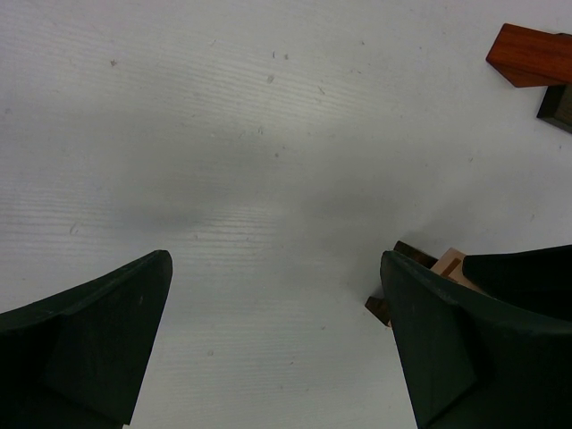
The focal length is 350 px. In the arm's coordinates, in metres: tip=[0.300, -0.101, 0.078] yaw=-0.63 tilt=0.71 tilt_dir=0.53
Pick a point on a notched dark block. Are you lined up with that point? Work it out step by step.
Notched dark block: at (555, 112)
Where the gripper would land, going straight down: (236, 230)
Offset right in the picture ≈ 0.258 m
Offset up in the picture ≈ 0.081 m
Picture right, in the arm's axes = (cos(yaw), sin(yaw)) = (cos(-0.63), sin(-0.63)) = (0.808, -0.589)
Picture up, in the arm's axes = (-sin(yaw), cos(yaw)) = (0.589, 0.808)
Move = offset right × picture right + offset up × picture up = 0.258 × (0.808, -0.589) + 0.081 × (0.589, 0.808) = (0.256, -0.087) m
New position = tip + move = (0.300, -0.101) + (0.256, -0.087) = (0.556, -0.188) m
Distance to move = √(0.256² + (-0.087)²) = 0.270 m
Lined up (within 0.02 m)? 0.270 ≥ 0.02, so no
